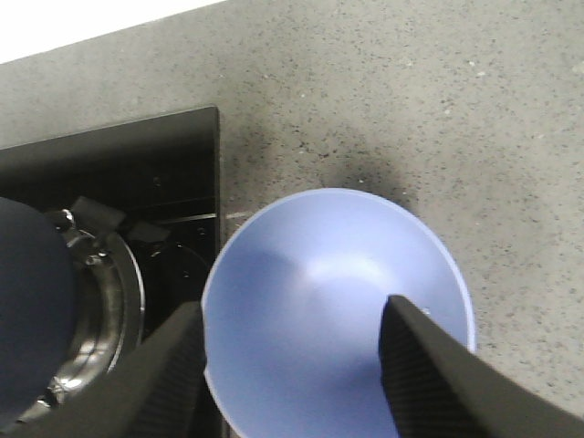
Input: In which direction and by how much should the end effector translate sideways to align with the light blue bowl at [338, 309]?
Output: My estimate is 3.0 centimeters to the right.
Input: I need to line up with the pot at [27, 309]. How far sideways?
Output: From here, 15.1 centimeters to the left.
Input: What is the remaining forward travel for the fingers to reach the light blue bowl?
Output: Still 16.0 centimeters.
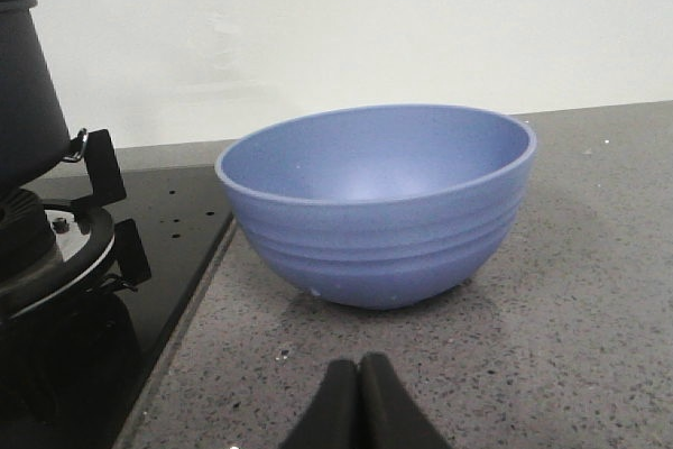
Input: In which direction and by how much should the end effector translate sideways to align with the pot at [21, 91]?
Output: My estimate is 16.5 centimeters to the left.
Input: I need to line up with the lighter blue bowl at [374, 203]. How far sideways?
Output: From here, 0.5 centimeters to the right.
Input: What is the remaining forward travel for the fingers to reach the lighter blue bowl?
Output: Still 9.0 centimeters.
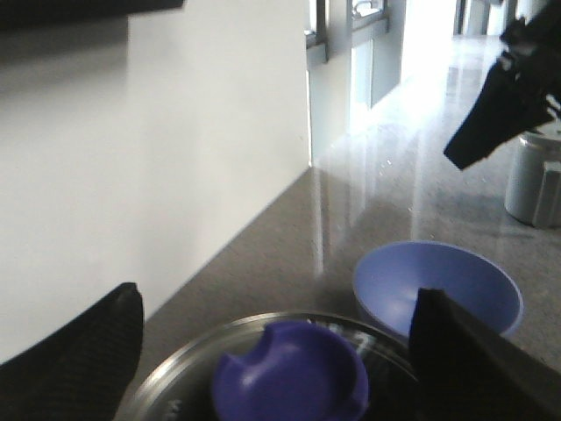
Input: In which direction and by how much should the end effector translate sideways to align with the blue knob?
Output: My estimate is 0.6 centimeters to the right.
Input: What is the remaining forward travel for the fingers to reach the blue knob?
Output: Still 4.2 centimeters.
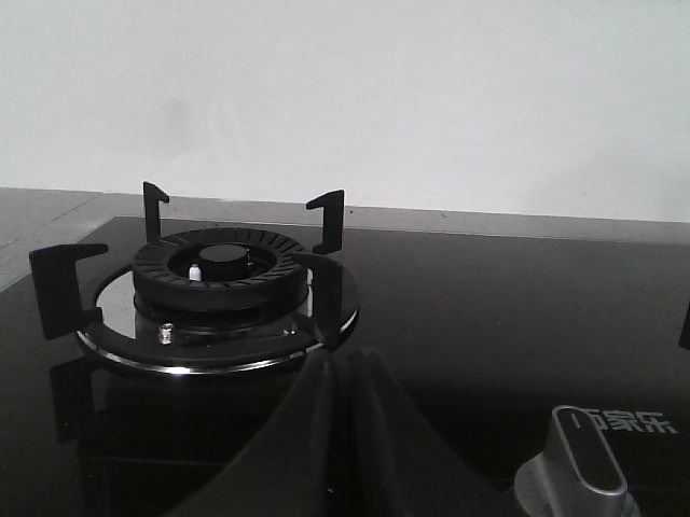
Input: In which direction and by how much should the end effector translate sideways to align with the like knob at [588, 463]?
Output: My estimate is 7.9 centimeters to the right.
Input: What is the remaining forward travel for the fingers to reach the like knob at [588, 463]?
Output: Still 3.7 centimeters.
